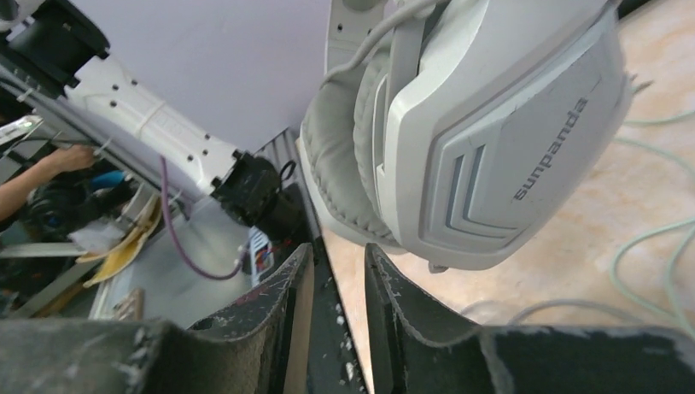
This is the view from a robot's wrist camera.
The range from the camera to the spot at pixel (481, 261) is 16.1 centimetres.
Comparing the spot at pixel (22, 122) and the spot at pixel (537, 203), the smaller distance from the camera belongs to the spot at pixel (537, 203).
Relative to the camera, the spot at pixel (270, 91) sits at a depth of 76.4 centimetres.
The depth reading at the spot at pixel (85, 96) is 40.5 centimetres.
